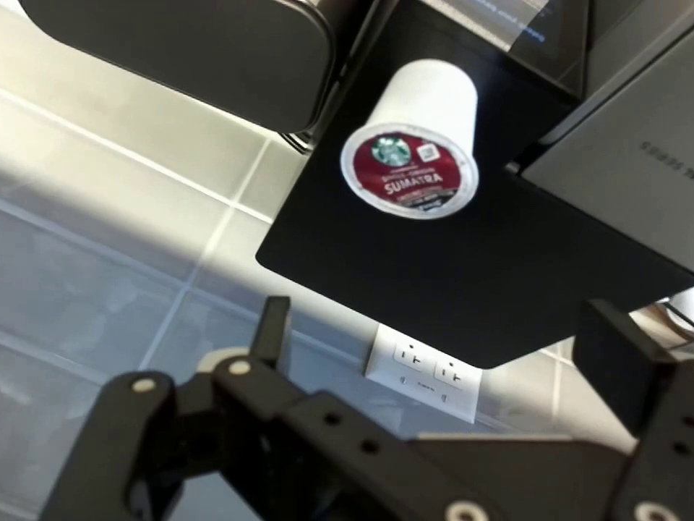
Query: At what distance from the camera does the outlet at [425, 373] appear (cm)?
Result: 53.3 cm.
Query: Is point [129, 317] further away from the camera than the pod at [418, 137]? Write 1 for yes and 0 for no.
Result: 1
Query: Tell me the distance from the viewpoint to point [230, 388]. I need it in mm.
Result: 107 mm.
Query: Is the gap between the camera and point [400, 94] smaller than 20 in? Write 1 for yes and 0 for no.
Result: 1
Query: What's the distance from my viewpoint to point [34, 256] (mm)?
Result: 441 mm.
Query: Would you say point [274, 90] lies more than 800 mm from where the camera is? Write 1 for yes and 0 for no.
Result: 0
